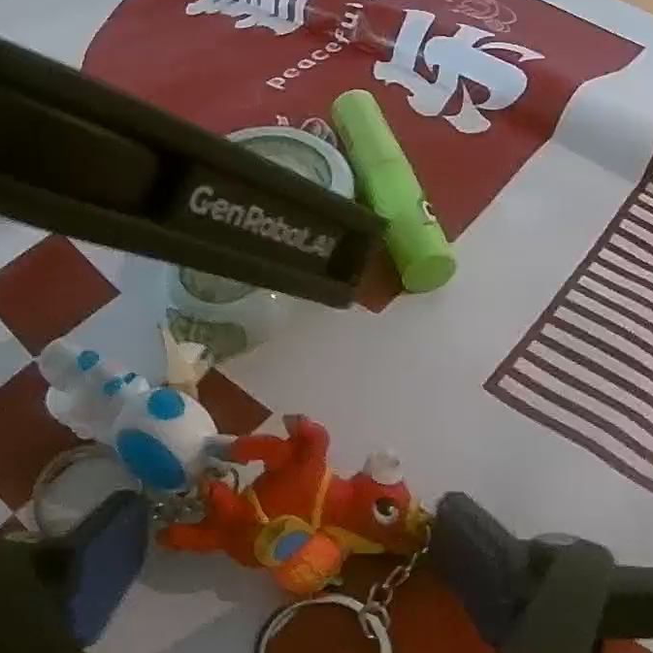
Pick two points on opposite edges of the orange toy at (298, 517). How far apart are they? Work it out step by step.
Physical size ≈ 3.2 cm
Edges: (276, 578), (328, 437)
Apparent size = sqrt((328 - 276)^2 + (578 - 437)^2) = 150 px
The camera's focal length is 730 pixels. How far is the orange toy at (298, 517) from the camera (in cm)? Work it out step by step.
Distance = focal length * physical size / apparent size = 730 * 3.2 / 150 = 15.6 cm
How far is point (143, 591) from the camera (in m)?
0.159
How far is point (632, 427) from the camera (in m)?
0.178
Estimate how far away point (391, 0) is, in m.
0.284
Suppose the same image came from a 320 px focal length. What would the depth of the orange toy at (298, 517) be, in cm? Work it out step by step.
Distance = focal length * physical size / apparent size = 320 * 3.2 / 150 = 6.8 cm
